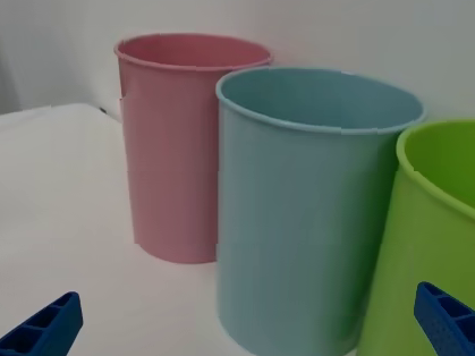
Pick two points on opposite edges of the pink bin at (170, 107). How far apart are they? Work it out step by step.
Physical span ≈ 26.5 cm
Edge pixels: (193, 34), (193, 262)
Span in pixels = 262 − 34 = 228 px
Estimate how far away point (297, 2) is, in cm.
46.6
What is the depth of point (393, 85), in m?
0.386
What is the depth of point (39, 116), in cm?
89.2
